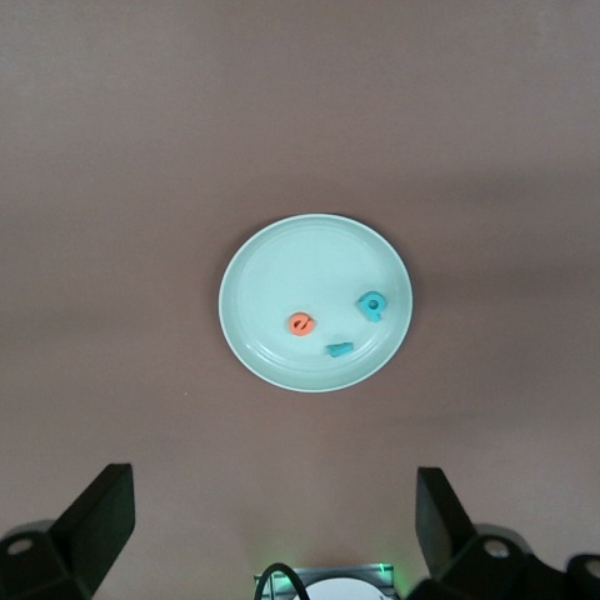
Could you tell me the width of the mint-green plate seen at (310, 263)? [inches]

That'd be about 7.8 in.

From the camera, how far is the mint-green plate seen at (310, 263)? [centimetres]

It's about 50.0 cm away.

